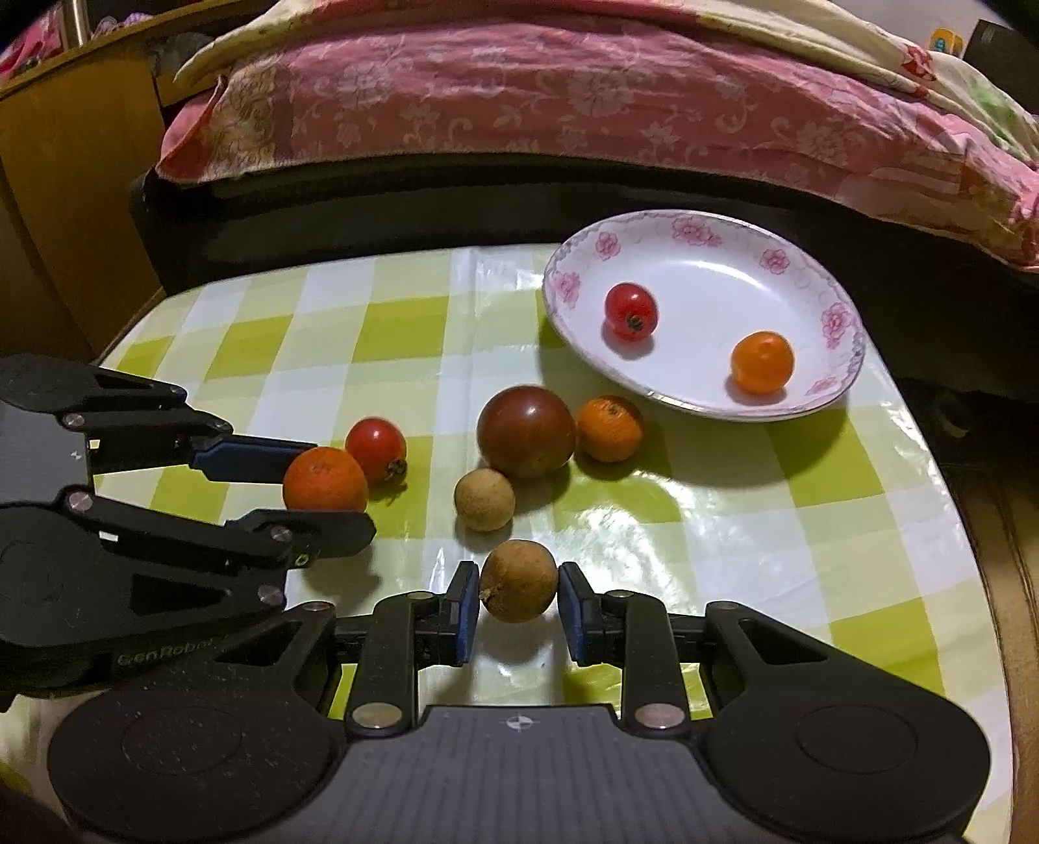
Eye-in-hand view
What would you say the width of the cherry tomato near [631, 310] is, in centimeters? 2.8 cm
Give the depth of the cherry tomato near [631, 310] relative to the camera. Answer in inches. 9.3 in
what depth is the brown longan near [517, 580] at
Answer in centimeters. 13.5 cm
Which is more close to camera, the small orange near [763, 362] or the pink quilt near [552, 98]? the small orange
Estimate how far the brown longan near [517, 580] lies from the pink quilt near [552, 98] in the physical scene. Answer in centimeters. 29.6 cm
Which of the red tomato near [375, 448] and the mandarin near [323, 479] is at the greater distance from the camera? the red tomato
